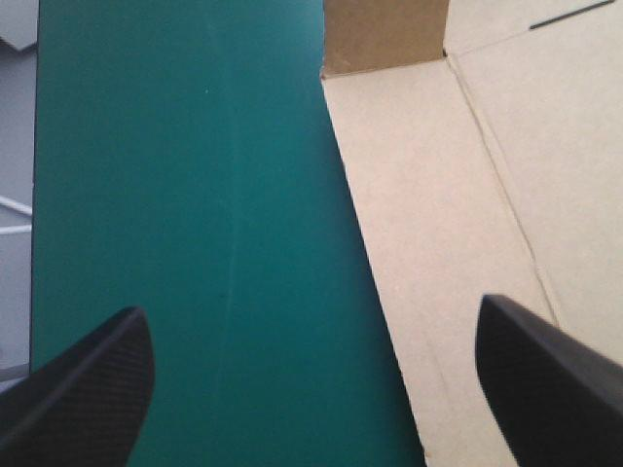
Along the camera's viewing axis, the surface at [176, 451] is 33.9 cm out.
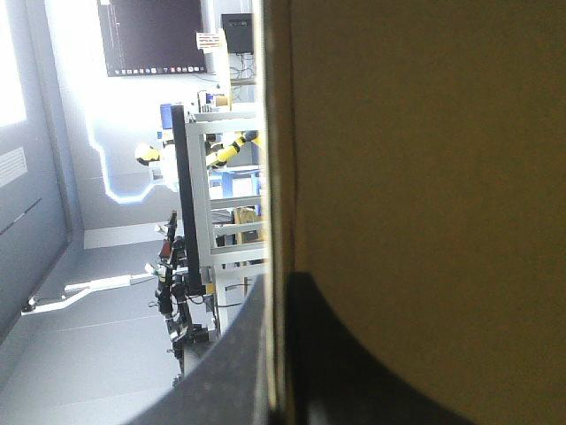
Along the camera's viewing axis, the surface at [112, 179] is 522.8 cm out.
